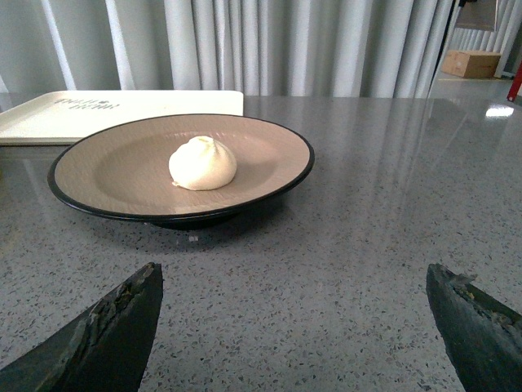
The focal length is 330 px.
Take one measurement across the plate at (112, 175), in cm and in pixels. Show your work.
Physical size: about 20.6 cm
Edges: (49, 186), (313, 153)
Size in the image = sqrt((313 - 49)^2 + (186 - 153)^2) = 266 px
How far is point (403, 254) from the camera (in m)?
0.245
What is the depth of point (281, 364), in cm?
16.7
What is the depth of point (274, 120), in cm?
54.6
